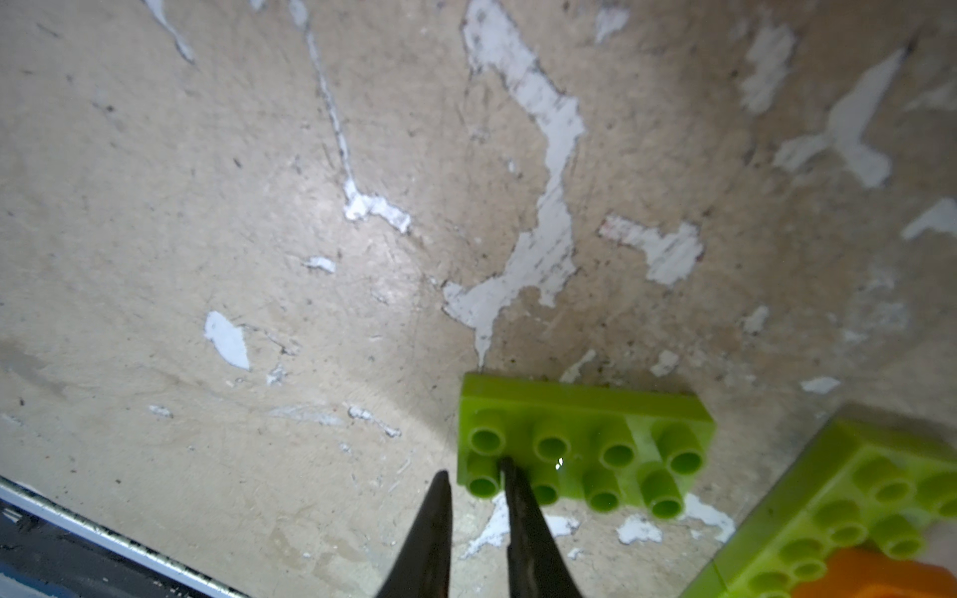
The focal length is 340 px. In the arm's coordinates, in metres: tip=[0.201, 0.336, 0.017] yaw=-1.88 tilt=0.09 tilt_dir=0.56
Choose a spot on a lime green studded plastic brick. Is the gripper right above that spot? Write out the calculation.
Lime green studded plastic brick: pixel (606, 447)
Where the gripper would land: (478, 490)
Offset right in the image ≈ 0.031 m
Offset up in the image ≈ 0.021 m
Image right, in the arm's axes = (cos(yaw), sin(yaw)) = (cos(-1.88), sin(-1.88)) = (-0.304, -0.953)
Image up, in the arm's axes = (-sin(yaw), cos(yaw)) = (0.953, -0.304)
Move = offset right * image right + offset up * image up = 0.031 * (-0.304, -0.953) + 0.021 * (0.953, -0.304) = (0.011, -0.036) m
Goal = tip + move = (0.201, 0.336) + (0.011, -0.036) = (0.212, 0.300) m
Distance to move = sqrt(0.011^2 + (-0.036)^2) = 0.038 m
Lined up (within 0.02 m)? 0.038 >= 0.02, so no
